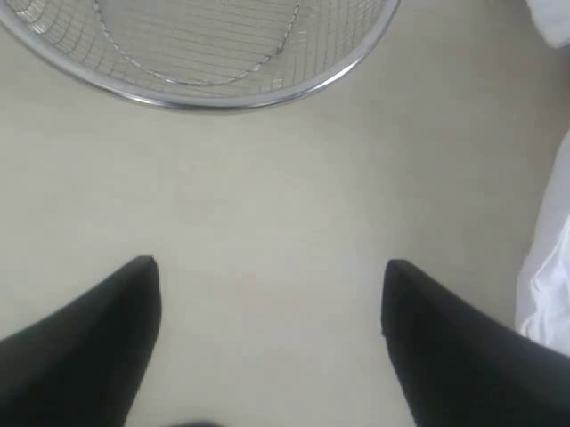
In the depth comparison of pixel (186, 33) and pixel (301, 414), the closer one is pixel (301, 414).
The distance from pixel (226, 286) to pixel (158, 189) is 5.9 centimeters.
Measured in 3D, the distance from pixel (47, 169) to pixel (301, 414) is 16.3 centimeters.
In camera coordinates, pixel (158, 189) has a depth of 21.8 centimeters.
By my estimate, pixel (84, 195) is 21.1 centimeters from the camera.
